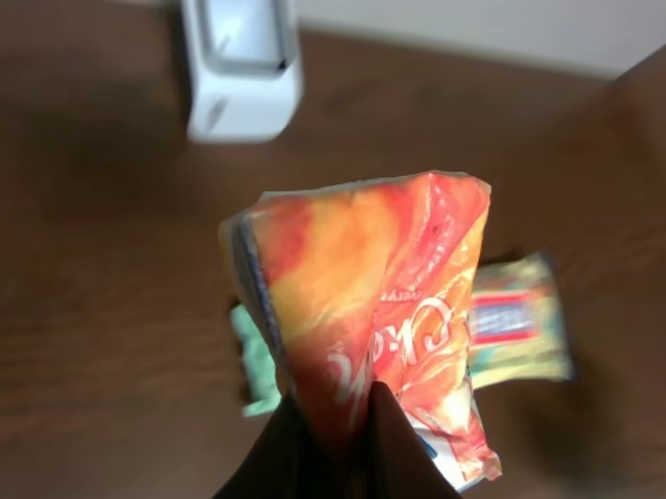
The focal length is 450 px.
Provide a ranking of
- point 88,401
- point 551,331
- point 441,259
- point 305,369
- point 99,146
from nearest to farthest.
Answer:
point 305,369
point 441,259
point 88,401
point 99,146
point 551,331

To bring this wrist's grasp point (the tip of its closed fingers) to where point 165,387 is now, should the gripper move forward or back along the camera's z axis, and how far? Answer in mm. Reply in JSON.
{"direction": "forward", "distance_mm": 209}

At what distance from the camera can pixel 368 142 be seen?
18.75 inches

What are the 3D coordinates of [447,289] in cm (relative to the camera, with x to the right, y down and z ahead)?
(2.7, 0.9, 10.9)

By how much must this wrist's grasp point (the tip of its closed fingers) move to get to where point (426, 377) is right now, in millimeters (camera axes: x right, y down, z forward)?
(25, -2, 16)

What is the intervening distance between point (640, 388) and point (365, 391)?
2.020 feet

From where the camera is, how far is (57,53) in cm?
34.7

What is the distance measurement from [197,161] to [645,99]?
871 millimetres

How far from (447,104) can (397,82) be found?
0.247 ft

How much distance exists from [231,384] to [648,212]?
721 millimetres

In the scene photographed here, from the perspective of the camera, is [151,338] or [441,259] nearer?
[441,259]

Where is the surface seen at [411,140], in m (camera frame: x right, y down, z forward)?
(0.088, -0.122, 0.508)

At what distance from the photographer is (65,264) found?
0.988 feet

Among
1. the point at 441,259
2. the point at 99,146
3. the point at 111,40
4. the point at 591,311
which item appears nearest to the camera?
the point at 441,259

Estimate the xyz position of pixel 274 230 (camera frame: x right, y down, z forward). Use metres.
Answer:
(-0.010, -0.003, 0.078)

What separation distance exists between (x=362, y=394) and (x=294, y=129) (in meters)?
0.380

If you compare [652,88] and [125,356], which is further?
[652,88]

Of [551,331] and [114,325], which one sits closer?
[114,325]

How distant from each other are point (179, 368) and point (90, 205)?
13.3 cm

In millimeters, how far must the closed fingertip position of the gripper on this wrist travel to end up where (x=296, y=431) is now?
20

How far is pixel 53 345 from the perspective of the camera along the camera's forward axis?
0.281m

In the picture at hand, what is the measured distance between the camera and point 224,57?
338mm

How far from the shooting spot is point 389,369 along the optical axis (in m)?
0.104

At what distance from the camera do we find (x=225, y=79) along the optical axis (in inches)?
13.23

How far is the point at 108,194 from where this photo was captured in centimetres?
33.0

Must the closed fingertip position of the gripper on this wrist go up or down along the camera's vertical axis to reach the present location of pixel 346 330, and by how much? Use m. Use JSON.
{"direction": "up", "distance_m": 0.019}

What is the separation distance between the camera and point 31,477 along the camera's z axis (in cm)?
25.5
